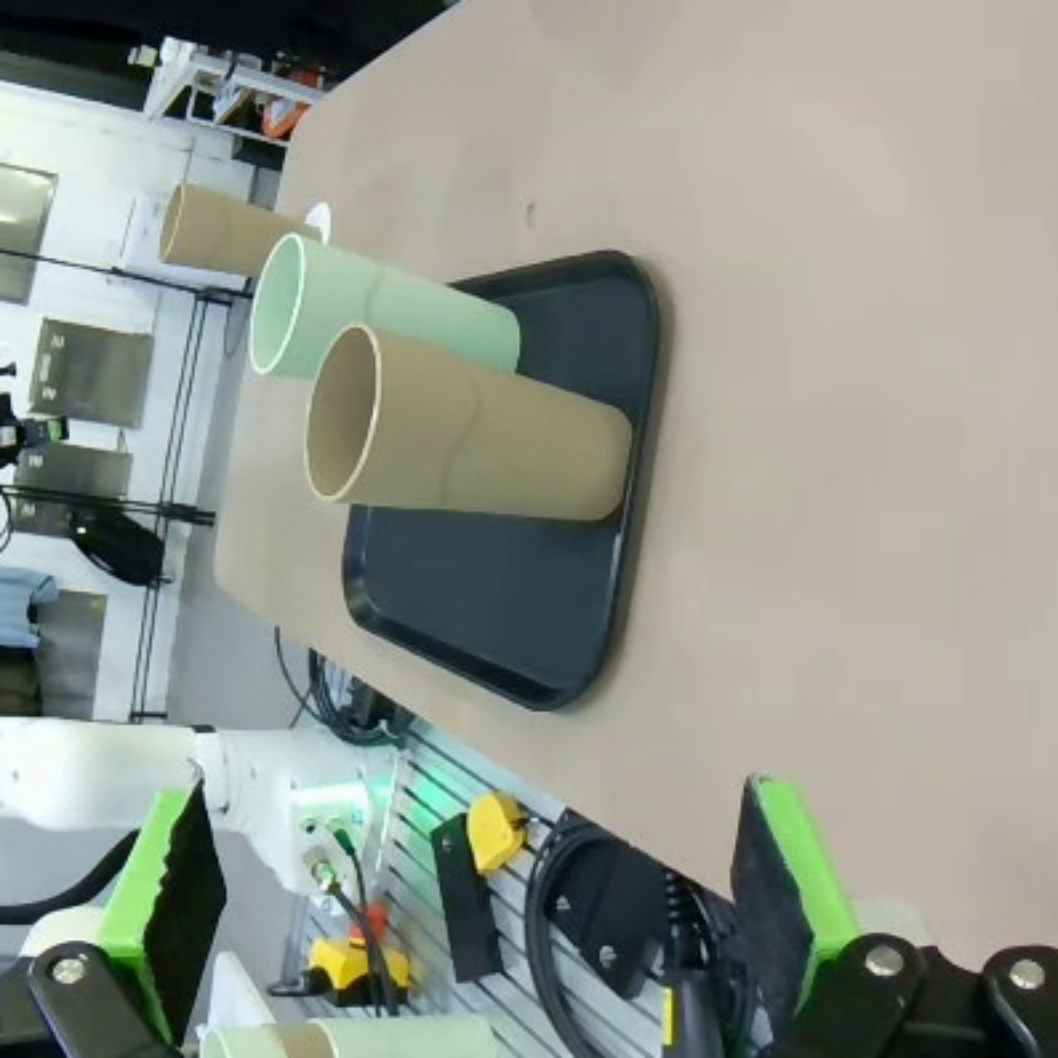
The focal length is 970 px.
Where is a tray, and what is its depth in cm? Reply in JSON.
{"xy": [497, 598], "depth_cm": 60.5}
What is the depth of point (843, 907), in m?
0.104
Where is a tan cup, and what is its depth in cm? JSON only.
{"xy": [414, 425], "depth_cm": 42.5}
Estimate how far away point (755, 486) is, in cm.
43.4
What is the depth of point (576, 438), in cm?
48.2
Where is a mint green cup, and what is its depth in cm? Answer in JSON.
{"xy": [321, 291], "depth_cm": 52.7}
